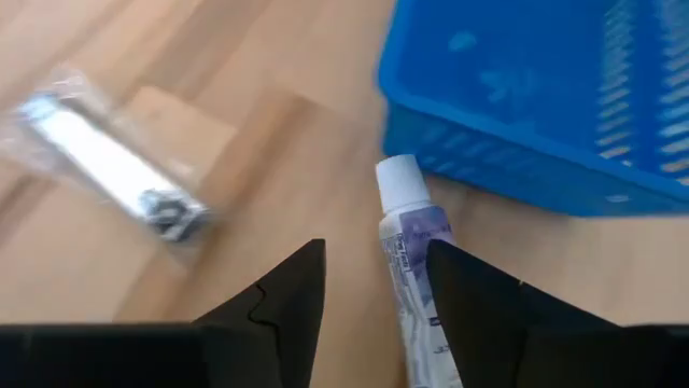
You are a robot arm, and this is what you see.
Q: Relative to the camera, is the spot at column 588, row 182 farther off than the spot at column 111, row 129? Return JSON.
A: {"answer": false}
Q: i need the depth for the spot at column 491, row 224
Report lengths in cm. Round it. Return JSON.
A: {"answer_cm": 14}
Q: which one is more distant the spot at column 199, row 286 or the spot at column 331, row 19
Return JSON.
A: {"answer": "spot at column 331, row 19"}
